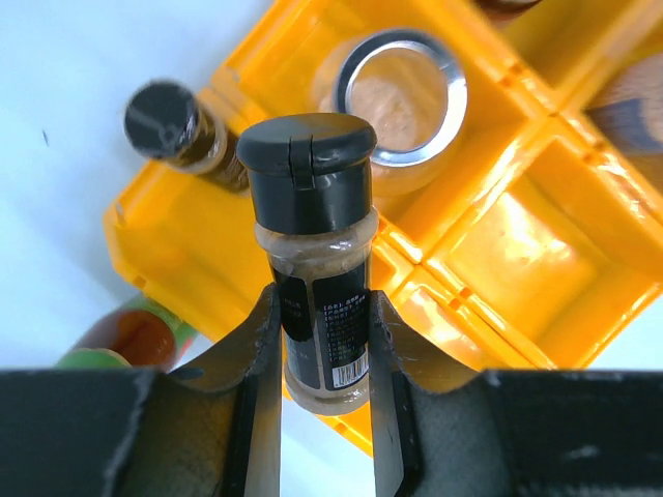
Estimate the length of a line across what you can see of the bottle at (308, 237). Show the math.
True span: about 10.9 cm
Edges: (305, 114), (313, 412)
Span in the image = sqrt((313 - 305)^2 + (412 - 114)^2) = 298 px
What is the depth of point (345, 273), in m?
0.125
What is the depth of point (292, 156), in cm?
10.4
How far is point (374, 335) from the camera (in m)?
0.109
